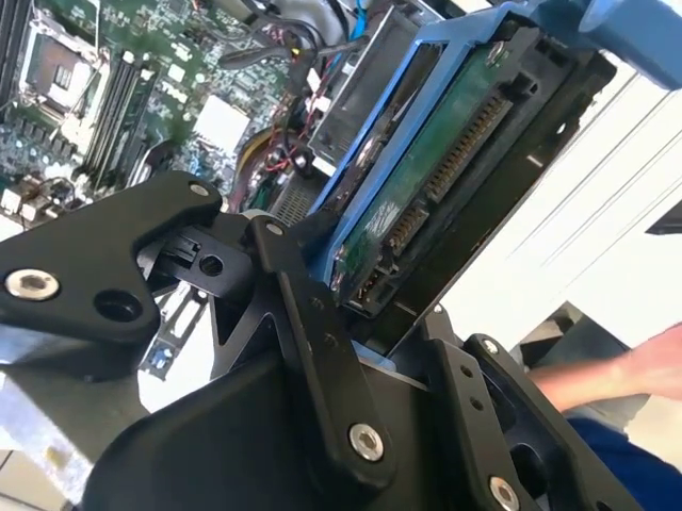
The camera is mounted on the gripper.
Query: distance camera point (350, 258)
Reply in plain English.
Result: Close to 0.119 metres.
Query: Compute the depth of point (403, 181) in camera coordinates. Reply in plain English.
Result: Looks like 0.109 metres.
Query: Can you tell how far point (350, 380) is from the camera? Reply in plain English.
Result: It's roughly 0.072 metres from the lens.
Query: How much distance separates the camera from point (283, 428)? Reply in plain English.
Result: 0.066 metres.
